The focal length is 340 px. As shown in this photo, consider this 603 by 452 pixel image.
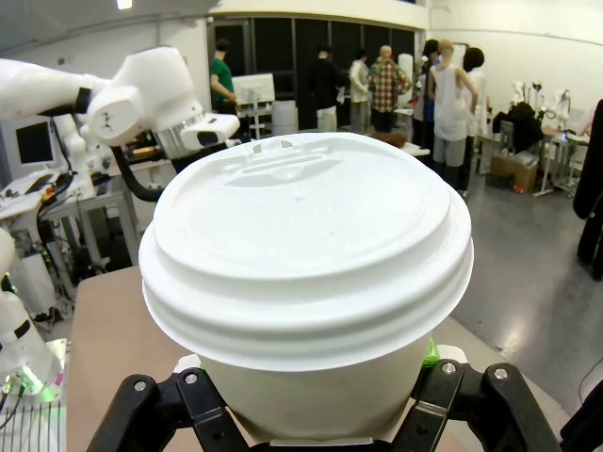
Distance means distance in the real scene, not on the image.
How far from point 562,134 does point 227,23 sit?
5.75m

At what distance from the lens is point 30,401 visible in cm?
58.9

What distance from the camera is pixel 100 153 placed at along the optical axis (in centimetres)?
256.5

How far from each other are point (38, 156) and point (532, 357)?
12.945ft

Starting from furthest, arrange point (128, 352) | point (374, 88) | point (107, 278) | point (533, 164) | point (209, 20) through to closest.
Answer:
point (209, 20)
point (374, 88)
point (533, 164)
point (107, 278)
point (128, 352)

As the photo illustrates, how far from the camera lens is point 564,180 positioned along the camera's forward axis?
3.84 meters

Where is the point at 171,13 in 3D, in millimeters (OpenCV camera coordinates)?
(-2296, -3855, 4837)

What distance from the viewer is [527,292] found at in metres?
2.05

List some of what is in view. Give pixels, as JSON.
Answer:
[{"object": "lid", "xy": [307, 236]}]

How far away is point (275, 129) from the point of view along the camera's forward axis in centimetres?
488.8

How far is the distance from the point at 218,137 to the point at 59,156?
2790 mm

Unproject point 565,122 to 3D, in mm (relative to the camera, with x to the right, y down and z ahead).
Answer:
(3619, -1518, 3528)

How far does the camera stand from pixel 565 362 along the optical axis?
4.773ft

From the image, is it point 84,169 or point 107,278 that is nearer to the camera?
point 107,278

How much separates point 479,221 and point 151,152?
9.605 ft

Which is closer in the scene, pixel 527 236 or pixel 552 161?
pixel 527 236

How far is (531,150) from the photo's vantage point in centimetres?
385.8

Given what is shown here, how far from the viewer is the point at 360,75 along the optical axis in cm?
494.3
